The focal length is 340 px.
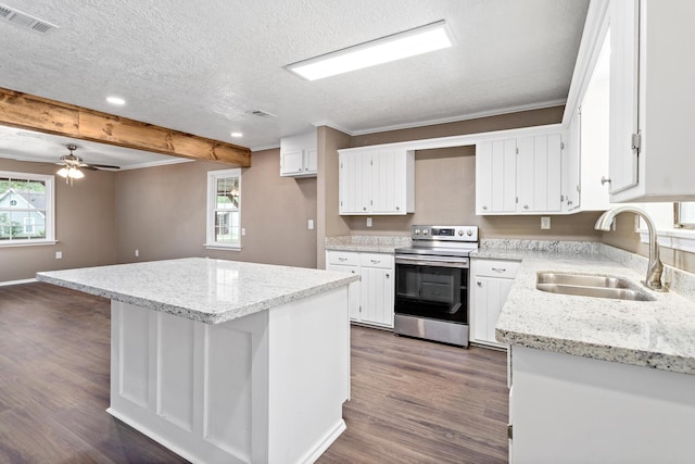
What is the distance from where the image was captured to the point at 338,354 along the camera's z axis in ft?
6.46

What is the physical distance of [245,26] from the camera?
213 centimetres

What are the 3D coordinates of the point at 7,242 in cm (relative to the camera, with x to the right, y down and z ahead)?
(-625, 20, 626)

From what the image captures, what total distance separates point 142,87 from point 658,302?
3855mm

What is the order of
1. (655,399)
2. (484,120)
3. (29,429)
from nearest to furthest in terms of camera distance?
(655,399) → (29,429) → (484,120)

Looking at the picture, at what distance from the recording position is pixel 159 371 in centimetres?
184

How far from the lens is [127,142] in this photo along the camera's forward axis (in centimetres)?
409

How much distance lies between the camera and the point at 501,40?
7.54ft

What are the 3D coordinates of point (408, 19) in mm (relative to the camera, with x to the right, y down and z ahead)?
(370, -1284, 2057)

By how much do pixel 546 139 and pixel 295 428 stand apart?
10.5ft

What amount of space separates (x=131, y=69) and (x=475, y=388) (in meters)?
3.59

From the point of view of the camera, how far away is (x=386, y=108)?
3.60 meters

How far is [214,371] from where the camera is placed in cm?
162

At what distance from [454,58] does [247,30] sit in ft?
4.84

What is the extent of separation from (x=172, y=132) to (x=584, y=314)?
4.90m

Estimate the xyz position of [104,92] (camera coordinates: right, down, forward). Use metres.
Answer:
(-2.28, -1.31, 3.20)

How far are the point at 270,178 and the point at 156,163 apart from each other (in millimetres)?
3077

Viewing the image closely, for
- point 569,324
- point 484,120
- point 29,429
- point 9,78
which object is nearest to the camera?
point 569,324

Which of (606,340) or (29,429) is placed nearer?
(606,340)

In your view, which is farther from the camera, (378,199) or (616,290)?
(378,199)

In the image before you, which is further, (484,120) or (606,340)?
(484,120)

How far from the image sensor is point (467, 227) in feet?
12.6

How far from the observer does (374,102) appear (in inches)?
135
